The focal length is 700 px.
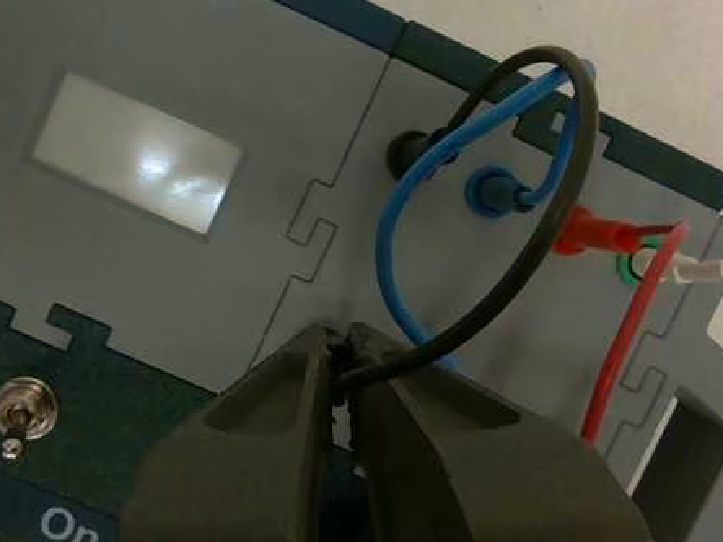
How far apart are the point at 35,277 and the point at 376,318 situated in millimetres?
88

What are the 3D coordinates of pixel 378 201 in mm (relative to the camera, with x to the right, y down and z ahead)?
(4, -18, 179)

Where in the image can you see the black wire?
[587,135]

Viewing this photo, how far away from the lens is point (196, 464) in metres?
0.079

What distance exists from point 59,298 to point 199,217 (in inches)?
1.64

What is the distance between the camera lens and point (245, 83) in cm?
17.1

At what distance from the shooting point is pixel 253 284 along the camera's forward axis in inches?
7.00

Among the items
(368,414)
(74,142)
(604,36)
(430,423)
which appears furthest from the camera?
(604,36)

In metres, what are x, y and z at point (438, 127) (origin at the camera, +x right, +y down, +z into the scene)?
(0.019, -0.037, 0.178)

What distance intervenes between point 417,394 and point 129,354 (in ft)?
0.327

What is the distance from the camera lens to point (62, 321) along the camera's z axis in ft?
0.565

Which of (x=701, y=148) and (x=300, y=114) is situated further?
(x=701, y=148)

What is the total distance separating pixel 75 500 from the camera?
180 millimetres

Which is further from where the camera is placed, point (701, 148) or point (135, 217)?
point (701, 148)

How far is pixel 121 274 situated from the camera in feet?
0.569

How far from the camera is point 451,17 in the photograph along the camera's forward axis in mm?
258

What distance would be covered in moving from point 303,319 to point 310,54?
68 millimetres

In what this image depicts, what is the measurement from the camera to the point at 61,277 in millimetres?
171
